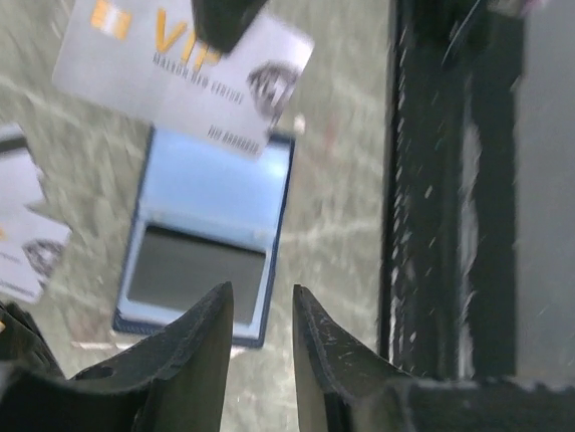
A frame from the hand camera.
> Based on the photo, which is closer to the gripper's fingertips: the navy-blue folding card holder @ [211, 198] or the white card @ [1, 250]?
The navy-blue folding card holder.
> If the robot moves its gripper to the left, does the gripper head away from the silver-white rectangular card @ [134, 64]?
No.
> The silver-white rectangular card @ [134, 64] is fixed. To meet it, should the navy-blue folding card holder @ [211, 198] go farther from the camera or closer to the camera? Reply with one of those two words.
Closer.
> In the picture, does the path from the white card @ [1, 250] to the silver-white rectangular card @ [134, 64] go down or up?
Up.
